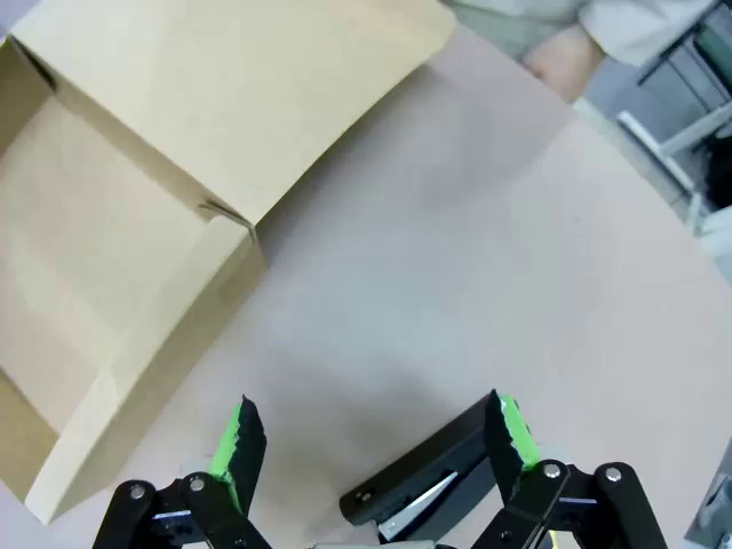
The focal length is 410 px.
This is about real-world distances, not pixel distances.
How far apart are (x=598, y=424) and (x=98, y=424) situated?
322mm

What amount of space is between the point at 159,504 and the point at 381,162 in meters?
0.24

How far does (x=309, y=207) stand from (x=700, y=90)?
244.7 cm

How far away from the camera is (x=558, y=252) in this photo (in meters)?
0.29

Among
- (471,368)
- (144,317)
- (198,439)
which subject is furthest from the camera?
(471,368)

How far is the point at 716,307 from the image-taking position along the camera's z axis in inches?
12.27

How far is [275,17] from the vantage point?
0.685ft

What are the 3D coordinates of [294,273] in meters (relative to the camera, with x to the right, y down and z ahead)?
(-0.045, -0.007, 0.259)

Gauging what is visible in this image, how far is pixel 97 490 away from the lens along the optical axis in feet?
0.65

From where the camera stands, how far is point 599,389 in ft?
0.91

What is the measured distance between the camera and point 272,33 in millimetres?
205

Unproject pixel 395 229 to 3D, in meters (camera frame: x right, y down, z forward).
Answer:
(0.019, -0.036, 0.273)

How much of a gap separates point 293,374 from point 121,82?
0.644 feet

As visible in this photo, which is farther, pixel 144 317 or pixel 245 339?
pixel 245 339

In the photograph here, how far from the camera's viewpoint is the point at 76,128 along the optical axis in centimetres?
24.8

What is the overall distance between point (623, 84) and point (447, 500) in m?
1.92

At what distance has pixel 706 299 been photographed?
1.018 feet

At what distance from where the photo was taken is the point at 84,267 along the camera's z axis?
0.773ft

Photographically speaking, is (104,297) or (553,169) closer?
(104,297)

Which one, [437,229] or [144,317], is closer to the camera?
[144,317]

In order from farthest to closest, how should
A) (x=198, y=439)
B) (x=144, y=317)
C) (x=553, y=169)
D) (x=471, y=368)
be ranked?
(x=553, y=169) → (x=471, y=368) → (x=198, y=439) → (x=144, y=317)

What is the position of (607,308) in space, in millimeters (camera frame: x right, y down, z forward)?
(190, 19, 288)

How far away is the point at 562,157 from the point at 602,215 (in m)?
0.06
